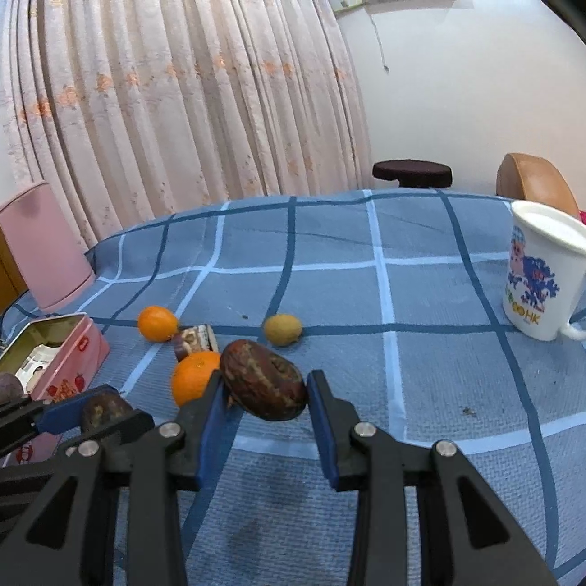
**Answer farther or closer: relative to the camera, which way must the orange @ (192, 373) move to reach the mottled brown fruit @ (264, 383)?**
closer

**Hey, can you tell me if the mottled brown fruit @ (264, 383) is wider than 40 millimetres?**
nope

